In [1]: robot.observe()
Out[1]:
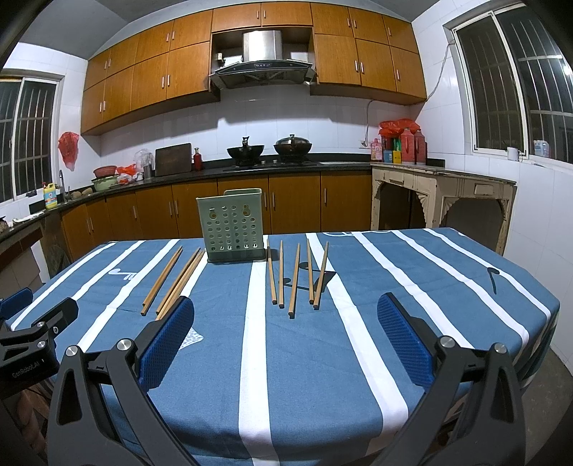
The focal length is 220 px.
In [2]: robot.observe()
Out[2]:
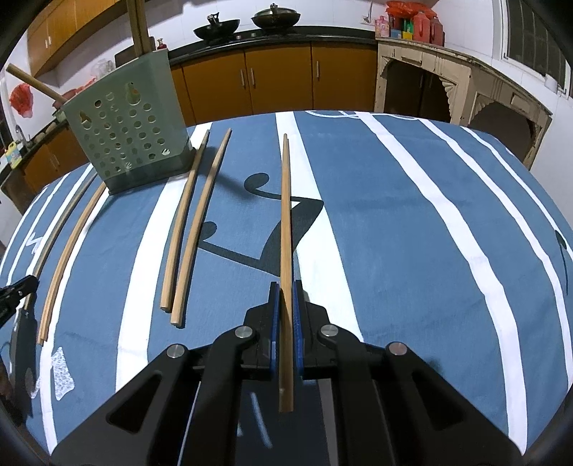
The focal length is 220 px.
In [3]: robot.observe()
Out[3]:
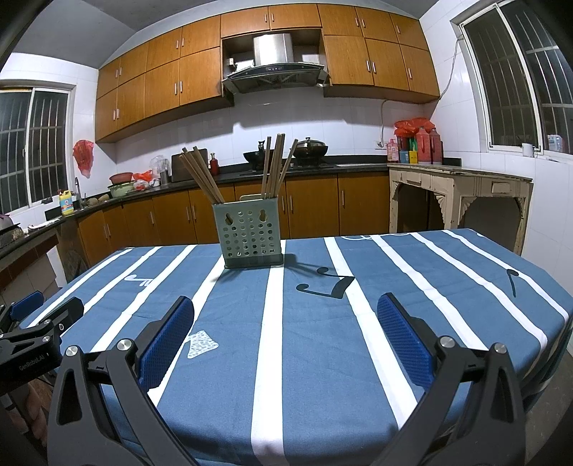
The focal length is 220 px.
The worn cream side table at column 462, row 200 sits 0.8 meters from the camera.
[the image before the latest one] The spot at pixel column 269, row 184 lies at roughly 0.2 meters from the camera.
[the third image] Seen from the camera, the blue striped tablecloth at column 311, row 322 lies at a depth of 0.3 meters.
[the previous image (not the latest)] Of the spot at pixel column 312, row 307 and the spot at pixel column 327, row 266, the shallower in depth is the spot at pixel column 312, row 307.
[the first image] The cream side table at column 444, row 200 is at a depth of 0.8 meters.
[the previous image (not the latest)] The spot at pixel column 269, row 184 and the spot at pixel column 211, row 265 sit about 0.1 meters from each other.
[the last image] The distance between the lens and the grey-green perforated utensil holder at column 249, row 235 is 0.4 meters.
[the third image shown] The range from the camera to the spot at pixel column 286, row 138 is 2.0 meters.
